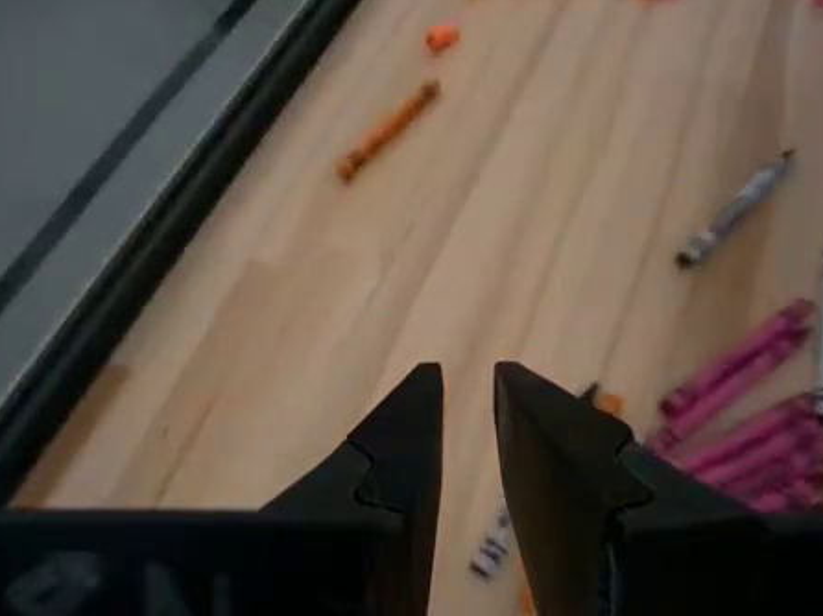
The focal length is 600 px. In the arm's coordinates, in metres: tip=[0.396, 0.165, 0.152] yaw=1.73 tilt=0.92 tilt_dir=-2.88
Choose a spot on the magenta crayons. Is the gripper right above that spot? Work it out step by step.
Magenta crayons: at (735, 362)
Where the gripper would land: (501, 540)
Error right in the picture ≈ 0.103 m
Error up in the picture ≈ 0.067 m
Picture right, in the arm's axes = (cos(yaw), sin(yaw)) = (cos(1.73), sin(1.73)) = (-0.159, 0.987)
Picture up, in the arm's axes = (-sin(yaw), cos(yaw)) = (-0.987, -0.159)
Move = error right * picture right + error up * picture up = 0.103 * (-0.159, 0.987) + 0.067 * (-0.987, -0.159) = (-0.083, 0.091) m
Goal = tip + move = (0.396, 0.165) + (-0.083, 0.091) = (0.313, 0.256) m
Length of the move = sqrt((-0.083)^2 + 0.091^2) = 0.123 m
Lined up (within 0.02 m)? 0.123 >= 0.02, so no
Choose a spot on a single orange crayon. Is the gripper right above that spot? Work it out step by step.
Single orange crayon: at (390, 131)
Where the gripper would land: (501, 540)
Error right in the picture ≈ -0.048 m
Error up in the picture ≈ 0.214 m
Picture right, in the arm's axes = (cos(yaw), sin(yaw)) = (cos(1.73), sin(1.73)) = (-0.159, 0.987)
Picture up, in the arm's axes = (-sin(yaw), cos(yaw)) = (-0.987, -0.159)
Move = error right * picture right + error up * picture up = -0.048 * (-0.159, 0.987) + 0.214 * (-0.987, -0.159) = (-0.204, -0.081) m
Goal = tip + move = (0.396, 0.165) + (-0.204, -0.081) = (0.192, 0.084) m
Length of the move = sqrt((-0.204)^2 + (-0.081)^2) = 0.219 m
Lined up (within 0.02 m)? 0.219 >= 0.02, so no
